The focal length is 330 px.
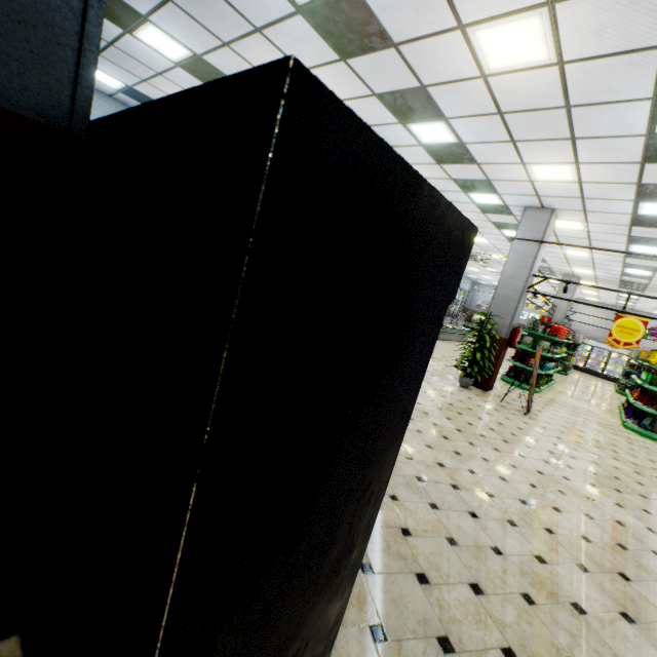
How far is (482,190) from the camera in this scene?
27.4 ft

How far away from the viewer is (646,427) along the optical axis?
29.9ft

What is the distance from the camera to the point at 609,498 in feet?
15.4

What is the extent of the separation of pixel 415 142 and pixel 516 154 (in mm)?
1928

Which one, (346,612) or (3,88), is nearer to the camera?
(3,88)

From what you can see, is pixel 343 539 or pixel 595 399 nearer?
pixel 343 539

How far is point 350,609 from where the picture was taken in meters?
2.10

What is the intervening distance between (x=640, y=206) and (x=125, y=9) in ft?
33.0

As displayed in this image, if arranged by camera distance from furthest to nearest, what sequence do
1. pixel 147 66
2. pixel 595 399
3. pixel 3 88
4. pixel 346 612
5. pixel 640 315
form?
pixel 595 399, pixel 640 315, pixel 147 66, pixel 346 612, pixel 3 88

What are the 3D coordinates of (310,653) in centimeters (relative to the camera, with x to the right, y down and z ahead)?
(-7, 127, 129)

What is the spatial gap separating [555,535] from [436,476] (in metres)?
1.27

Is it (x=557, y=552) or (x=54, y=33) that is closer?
(x=54, y=33)

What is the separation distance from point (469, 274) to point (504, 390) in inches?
827

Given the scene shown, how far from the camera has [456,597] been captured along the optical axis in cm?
239

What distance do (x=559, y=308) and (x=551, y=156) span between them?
13.3 m

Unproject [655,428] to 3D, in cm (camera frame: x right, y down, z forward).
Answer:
(905, 277, 909)

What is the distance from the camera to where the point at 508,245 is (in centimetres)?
1366

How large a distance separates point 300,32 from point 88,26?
179 inches

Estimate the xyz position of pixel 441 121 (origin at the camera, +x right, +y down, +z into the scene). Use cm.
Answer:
(197, -359, 571)

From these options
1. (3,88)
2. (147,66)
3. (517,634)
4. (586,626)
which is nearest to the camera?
(3,88)

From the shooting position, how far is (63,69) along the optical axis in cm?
109

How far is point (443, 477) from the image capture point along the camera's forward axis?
13.1 feet

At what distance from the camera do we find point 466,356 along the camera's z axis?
855 cm
